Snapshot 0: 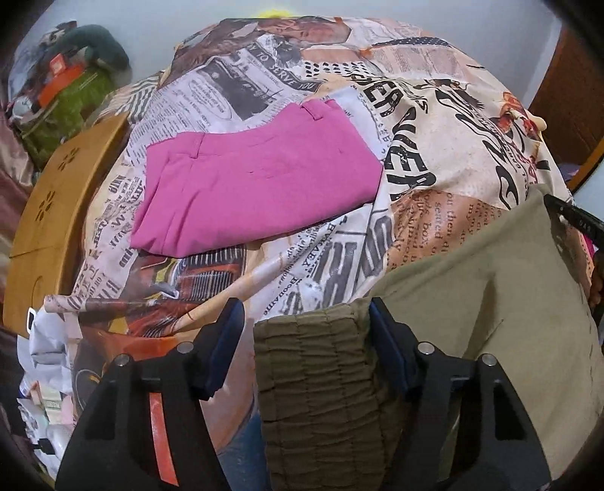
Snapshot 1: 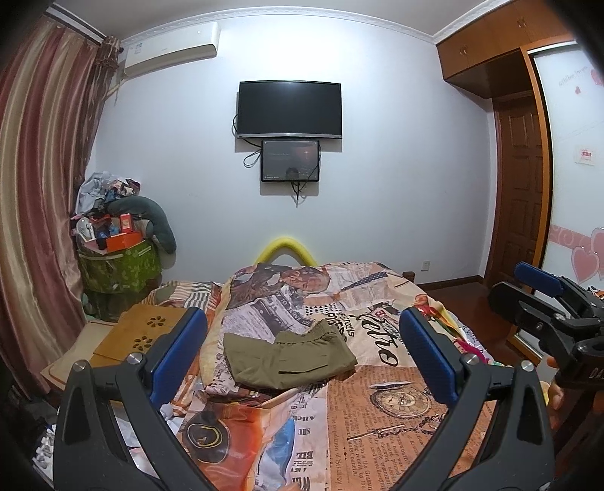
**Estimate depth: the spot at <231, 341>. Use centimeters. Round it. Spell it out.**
Fifty-eight centimetres

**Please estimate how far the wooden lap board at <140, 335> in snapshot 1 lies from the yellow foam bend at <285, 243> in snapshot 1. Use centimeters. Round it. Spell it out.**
One hundred twenty centimetres

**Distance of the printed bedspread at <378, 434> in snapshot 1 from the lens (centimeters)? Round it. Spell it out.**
Twenty-seven centimetres

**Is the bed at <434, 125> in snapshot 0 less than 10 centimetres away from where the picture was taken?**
No

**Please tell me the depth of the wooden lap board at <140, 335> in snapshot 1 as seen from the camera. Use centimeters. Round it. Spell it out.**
Sixty-two centimetres

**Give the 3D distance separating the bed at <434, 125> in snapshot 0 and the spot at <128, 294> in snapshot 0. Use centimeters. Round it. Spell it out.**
Thirty-three centimetres

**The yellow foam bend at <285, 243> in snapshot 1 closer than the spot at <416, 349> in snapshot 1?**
No

